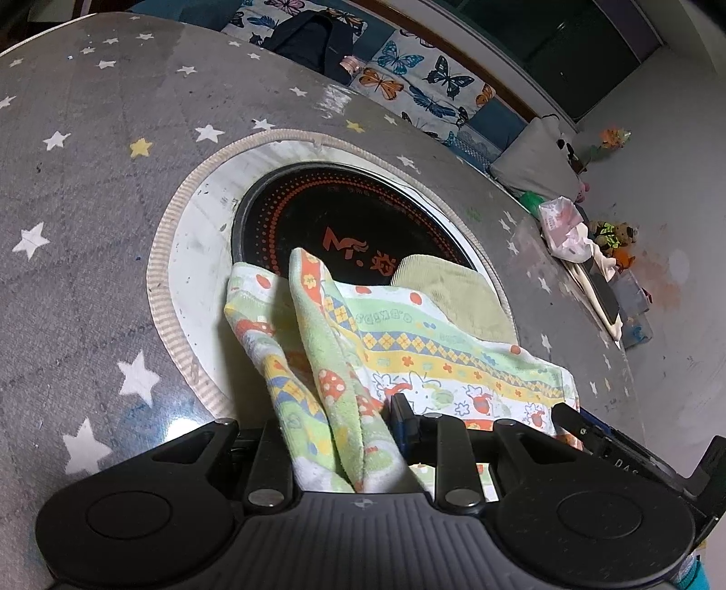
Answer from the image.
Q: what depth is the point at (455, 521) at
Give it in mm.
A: 54 mm
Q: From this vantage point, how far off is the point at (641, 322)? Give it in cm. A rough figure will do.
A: 128 cm
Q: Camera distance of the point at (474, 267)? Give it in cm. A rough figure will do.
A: 34 cm
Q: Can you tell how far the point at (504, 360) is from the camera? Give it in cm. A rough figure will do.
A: 24 cm
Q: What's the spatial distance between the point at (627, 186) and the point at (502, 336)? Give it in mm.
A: 2302 mm
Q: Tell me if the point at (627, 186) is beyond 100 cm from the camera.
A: yes
